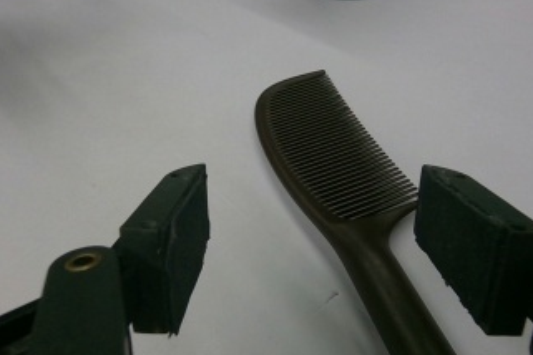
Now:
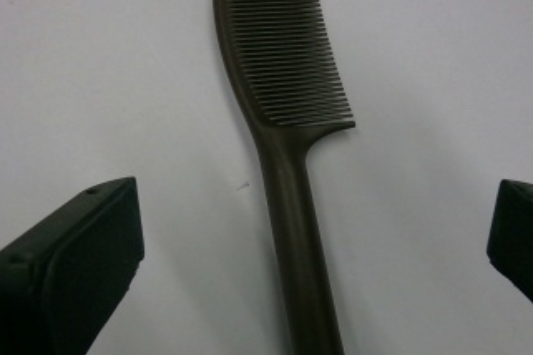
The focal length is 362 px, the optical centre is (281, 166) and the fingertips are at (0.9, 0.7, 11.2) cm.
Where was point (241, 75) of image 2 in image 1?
[297, 183]
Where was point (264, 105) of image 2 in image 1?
[330, 206]
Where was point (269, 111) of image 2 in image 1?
[337, 210]
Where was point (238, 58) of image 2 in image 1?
[290, 168]
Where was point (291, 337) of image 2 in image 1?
out of view
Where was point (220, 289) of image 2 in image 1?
out of view
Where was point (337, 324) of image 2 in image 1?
out of view
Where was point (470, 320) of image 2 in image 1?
out of view
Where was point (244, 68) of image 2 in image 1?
[298, 175]
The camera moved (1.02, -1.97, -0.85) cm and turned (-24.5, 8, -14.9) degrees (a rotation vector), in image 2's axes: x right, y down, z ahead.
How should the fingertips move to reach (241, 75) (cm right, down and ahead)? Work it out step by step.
In image 1: (297, 183)
Lens distortion: small
Corrected for the turn = (297, 183) rotated by (24.5, -8, 14.9) degrees = (262, 19)
Parallax in y = 19 − 75 = -56 px
Pixels from centre = 19 − 166 = -147 px
Depth = (focal length × move down − pixels from centre × move ahead) ÷ parallax = (362 × (-1.97) − (-147) × (-0.85)) ÷ (-56) = (-713.14 − 124.95) ÷ (-56) = -838.09 ÷ (-56) = 15.0 cm
Right of the camera = (x − centre x) × depth ÷ focal length = (241 − 281) × 15.0 ÷ 362 = -1.7 cm
Down from the camera = (y − centre y) × depth ÷ focal length = (75 − 166) × 15.0 ÷ 362 = -3.8 cm
Offset = (right, down, depth) − fingertips = (-1.7, -3.8, 15.0) − (0.9, 0.7, 11.2) = (-2.6, -4.5, 3.8) cm
Would the fingertips close on that exact spot? no
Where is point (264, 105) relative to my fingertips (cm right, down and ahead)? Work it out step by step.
In image 1: (330, 206)
Lens distortion: small
Corrected for the turn = (330, 206) rotated by (24.5, -8, 14.9) degrees = (288, 54)
Parallax in y = 54 − 105 = -51 px
Pixels from centre = 54 − 166 = -112 px
Depth = (focal length × move down − pixels from centre × move ahead) ÷ parallax = (362 × (-1.97) − (-112) × (-0.85)) ÷ (-51) = (-713.14 − 95.2) ÷ (-51) = -808.34 ÷ (-51) = 15.8 cm
Right of the camera = (x − centre x) × depth ÷ focal length = (264 − 281) × 15.8 ÷ 362 = -0.7 cm
Down from the camera = (y − centre y) × depth ÷ focal length = (105 − 166) × 15.8 ÷ 362 = -2.7 cm
Offset = (right, down, depth) − fingertips = (-0.7, -2.7, 15.8) − (0.9, 0.7, 11.2) = (-1.6, -3.4, 4.6) cm
Would the fingertips close on that exact spot? no
